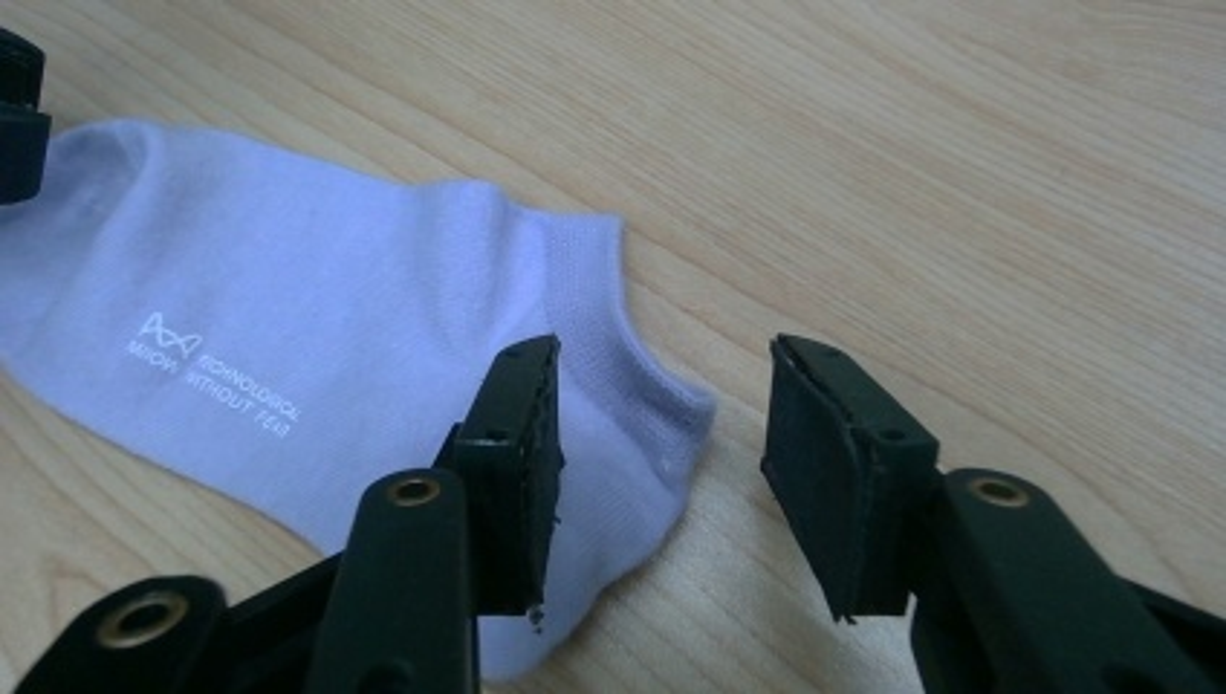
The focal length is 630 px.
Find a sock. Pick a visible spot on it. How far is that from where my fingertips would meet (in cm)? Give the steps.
Where the fingertips would meet: pixel (661, 383), depth: about 11.2 cm
Sock: pixel (293, 360), depth: about 13.6 cm
Ahead = object depth - fingertip depth = 13.6 - 11.2 = 2.4 cm
Right of the fingertips: about -7.8 cm
Down from the fingertips: about -0.4 cm
Straight-line distance = sqrt(ahead^2 + right^2 + down^2) = sqrt(2.4^2 + (-7.8)^2 + (-0.4)^2) = 8.2 cm
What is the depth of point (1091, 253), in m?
0.136
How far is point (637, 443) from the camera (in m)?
0.117
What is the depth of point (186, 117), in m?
0.181
